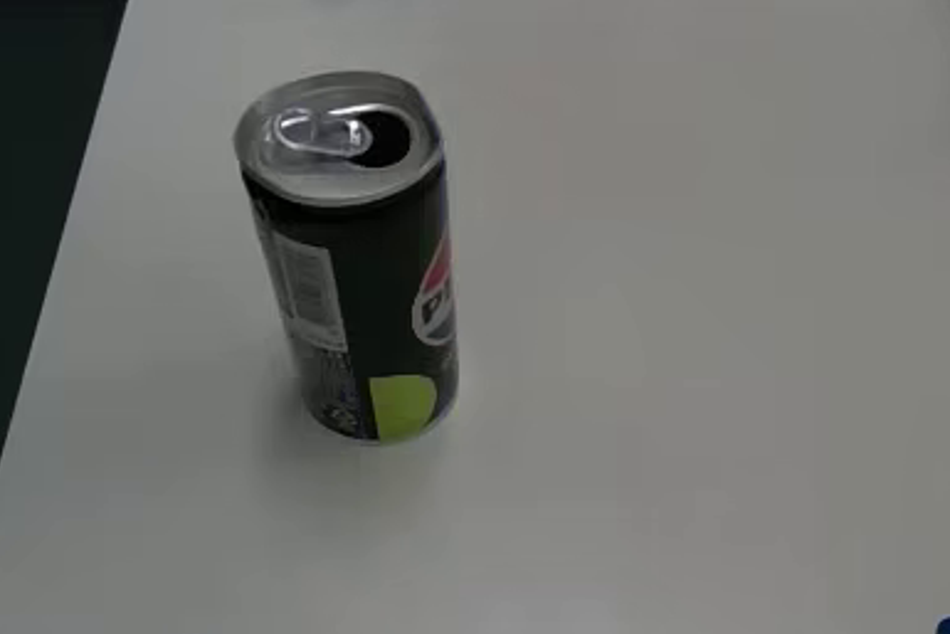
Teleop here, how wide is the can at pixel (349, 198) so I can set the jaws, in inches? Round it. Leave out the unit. 2
